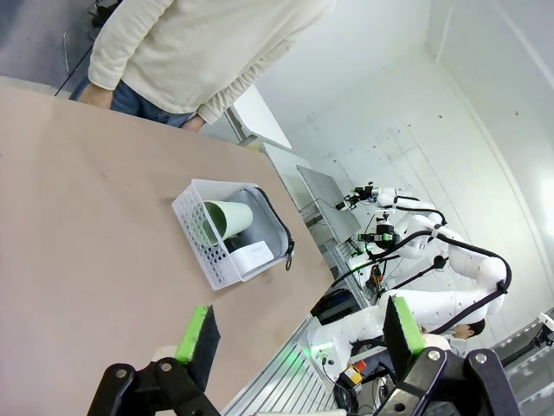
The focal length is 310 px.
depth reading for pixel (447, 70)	2.95m
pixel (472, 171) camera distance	3.05m
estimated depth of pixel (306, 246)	1.12m
